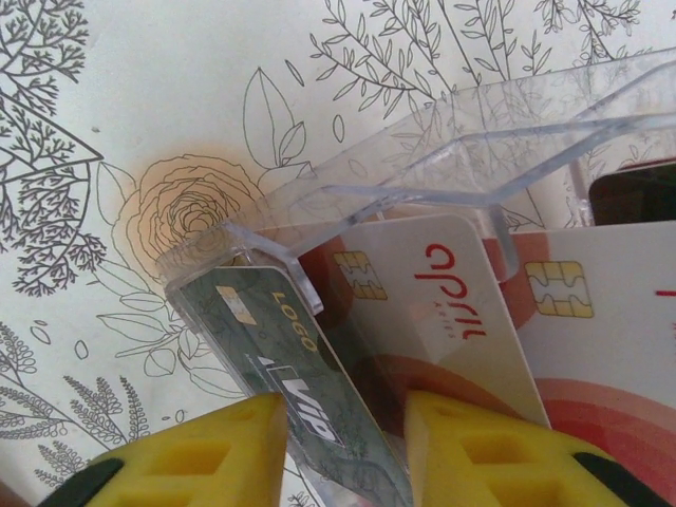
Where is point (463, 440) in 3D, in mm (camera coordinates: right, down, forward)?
(21, 33, 71)

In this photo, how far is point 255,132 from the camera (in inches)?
4.39

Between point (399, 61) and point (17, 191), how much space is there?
0.10 meters

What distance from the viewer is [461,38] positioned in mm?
123

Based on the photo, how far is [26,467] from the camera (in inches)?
4.52

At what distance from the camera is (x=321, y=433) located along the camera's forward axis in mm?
94

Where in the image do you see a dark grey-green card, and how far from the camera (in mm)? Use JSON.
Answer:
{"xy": [300, 363], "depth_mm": 81}

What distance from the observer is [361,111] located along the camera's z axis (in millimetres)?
119

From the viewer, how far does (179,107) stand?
0.10 metres

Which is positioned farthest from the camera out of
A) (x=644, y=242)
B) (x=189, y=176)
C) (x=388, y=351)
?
(x=189, y=176)

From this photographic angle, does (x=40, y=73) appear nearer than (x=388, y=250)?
No

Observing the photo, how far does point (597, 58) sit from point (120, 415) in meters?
0.19

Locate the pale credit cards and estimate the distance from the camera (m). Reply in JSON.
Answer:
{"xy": [454, 317], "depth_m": 0.066}

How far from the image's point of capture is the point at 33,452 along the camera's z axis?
0.11 meters

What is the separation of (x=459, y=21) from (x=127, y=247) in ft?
0.38

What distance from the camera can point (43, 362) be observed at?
10.9 centimetres

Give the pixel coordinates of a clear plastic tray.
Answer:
[445, 148]

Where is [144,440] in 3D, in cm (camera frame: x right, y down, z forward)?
(-3.3, 3.2, 6.9)

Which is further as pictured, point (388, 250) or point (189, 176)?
point (189, 176)

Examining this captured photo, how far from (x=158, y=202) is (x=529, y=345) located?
3.70 inches
